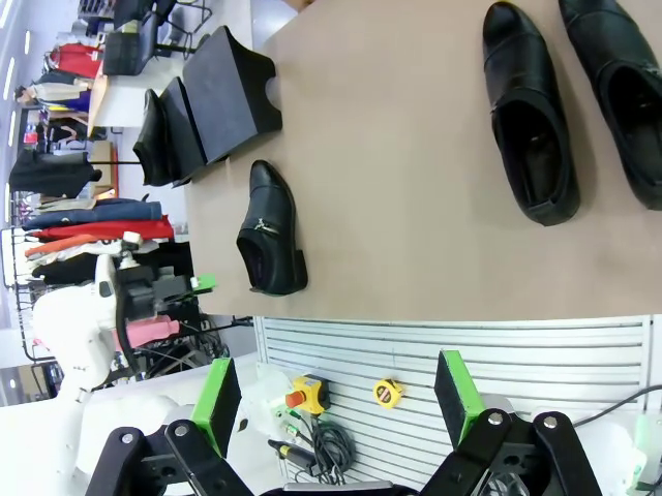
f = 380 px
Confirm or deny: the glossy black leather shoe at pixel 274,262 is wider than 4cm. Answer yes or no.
Yes

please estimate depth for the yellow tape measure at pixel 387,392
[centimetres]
The camera is 73.4cm from the yellow tape measure at pixel 387,392.

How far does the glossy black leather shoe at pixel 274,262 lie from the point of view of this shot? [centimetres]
64.7cm.

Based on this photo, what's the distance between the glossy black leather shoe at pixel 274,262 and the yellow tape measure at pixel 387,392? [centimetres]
It comes to 35.4cm.

